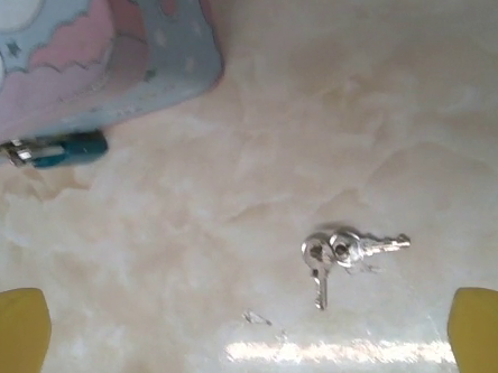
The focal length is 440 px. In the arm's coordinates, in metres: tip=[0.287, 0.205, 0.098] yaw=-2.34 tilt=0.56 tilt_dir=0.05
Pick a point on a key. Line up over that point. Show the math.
Key: at (342, 255)
Spot straight below the gripper: (342, 216)
Offset right in the image ≈ 0.000 m
Offset up in the image ≈ -0.016 m
Image right, in the arm's axes = (cos(yaw), sin(yaw)) = (cos(-2.34), sin(-2.34)) = (-0.696, -0.718)
Image up, in the arm's axes = (-sin(yaw), cos(yaw)) = (0.718, -0.696)
Move = offset right × image right + offset up × image up = 0.000 × (-0.696, -0.718) + (-0.016) × (0.718, -0.696) = (-0.011, 0.011) m
Target = tip + move = (0.287, 0.205) + (-0.011, 0.011) = (0.276, 0.216) m
Distance to move = √((-0.011)² + 0.011²) = 0.016 m
Already lined up (within 0.02 m)? 0.016 < 0.02, so yes
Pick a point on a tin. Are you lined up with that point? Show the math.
Tin: at (1, 16)
Spot straight below the gripper: (342, 216)
Offset right in the image ≈ -0.091 m
Offset up in the image ≈ 0.071 m
Image right, in the arm's axes = (cos(yaw), sin(yaw)) = (cos(-2.34), sin(-2.34)) = (-0.696, -0.718)
Image up, in the arm's axes = (-sin(yaw), cos(yaw)) = (0.718, -0.696)
Move = offset right × image right + offset up × image up = -0.091 × (-0.696, -0.718) + 0.071 × (0.718, -0.696) = (0.114, 0.016) m
Target = tip + move = (0.287, 0.205) + (0.114, 0.016) = (0.401, 0.221) m
Distance to move = √(0.114² + 0.016²) = 0.115 m
Lined up (within 0.02 m)? 0.115 ≥ 0.02, so no
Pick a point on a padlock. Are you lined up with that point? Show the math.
Padlock: at (67, 147)
Spot straight below the gripper: (342, 216)
Offset right in the image ≈ -0.119 m
Offset up in the image ≈ 0.025 m
Image right, in the arm's axes = (cos(yaw), sin(yaw)) = (cos(-2.34), sin(-2.34)) = (-0.696, -0.718)
Image up, in the arm's axes = (-sin(yaw), cos(yaw)) = (0.718, -0.696)
Move = offset right × image right + offset up × image up = -0.119 × (-0.696, -0.718) + 0.025 × (0.718, -0.696) = (0.101, 0.068) m
Target = tip + move = (0.287, 0.205) + (0.101, 0.068) = (0.388, 0.273) m
Distance to move = √(0.101² + 0.068²) = 0.122 m
Lined up (within 0.02 m)? 0.122 ≥ 0.02, so no
